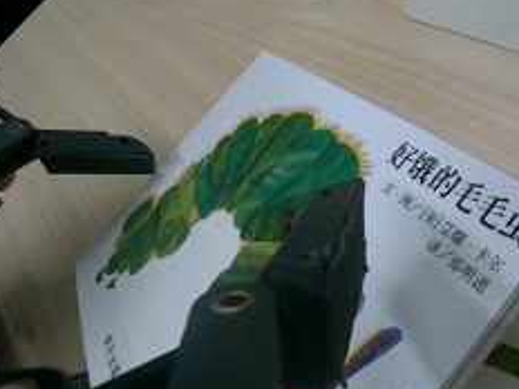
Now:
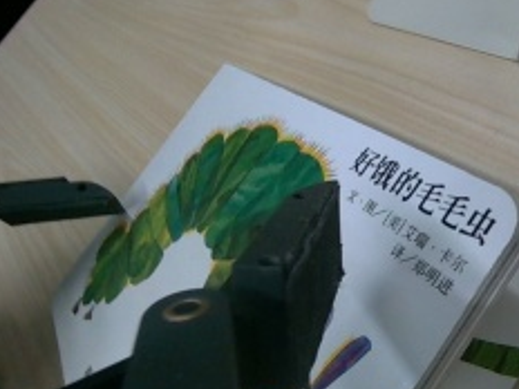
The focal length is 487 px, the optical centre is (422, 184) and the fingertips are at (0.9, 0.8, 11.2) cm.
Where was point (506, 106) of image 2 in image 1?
out of view
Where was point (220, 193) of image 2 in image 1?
[251, 175]
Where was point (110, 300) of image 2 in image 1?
[134, 272]
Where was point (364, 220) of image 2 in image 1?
[399, 212]
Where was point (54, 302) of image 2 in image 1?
[77, 269]
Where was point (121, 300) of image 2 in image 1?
[145, 272]
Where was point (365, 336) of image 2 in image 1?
[396, 327]
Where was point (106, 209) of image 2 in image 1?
[143, 166]
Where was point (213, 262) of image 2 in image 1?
[241, 242]
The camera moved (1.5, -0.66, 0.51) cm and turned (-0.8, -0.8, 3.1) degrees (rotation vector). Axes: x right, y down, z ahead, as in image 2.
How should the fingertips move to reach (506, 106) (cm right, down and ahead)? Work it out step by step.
In image 1: out of view, so can't triangulate
Estimated depth ~ 17.3 cm
Right of the camera = (x - centre x) * depth / focal length = (506 - 422) * 17.3 / 487 = 3.0 cm
Down from the camera = (y - centre y) * depth / focal length = (106 - 184) * 17.3 / 487 = -2.8 cm
Offset = (right, down, depth) - fingertips = (3.0, -2.8, 17.3) - (0.9, 0.8, 11.2) = (2.1, -3.6, 6.1) cm
Would closing now pinch that exact spot? no
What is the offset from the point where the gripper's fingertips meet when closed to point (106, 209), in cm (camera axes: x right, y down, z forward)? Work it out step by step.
In image 1: (143, 166)
Lens distortion: small
Without the rotation = (143, 166) rotated by (0.8, 0.8, -3.1) degrees = (151, 174)
Disparity in x = 151 - 106 = 45 px
Pixels from centre = 151 - 422 = -271 px
Depth = (focal length * move right - pixels from centre * move ahead) / disparity = (487 * 1.5 - (-271) * 0.51) / 45 = (730.5 - (-138.21)) / 45 = 868.71 / 45 = 19.3 cm
Right of the camera ~ -12.7 cm
Down from the camera ~ 1.0 cm
Offset = (right, down, depth) - fingertips = (-12.7, 1.0, 19.3) - (0.9, 0.8, 11.2) = (-13.6, 0.2, 8.1) cm
Would closing now pinch that exact spot? no
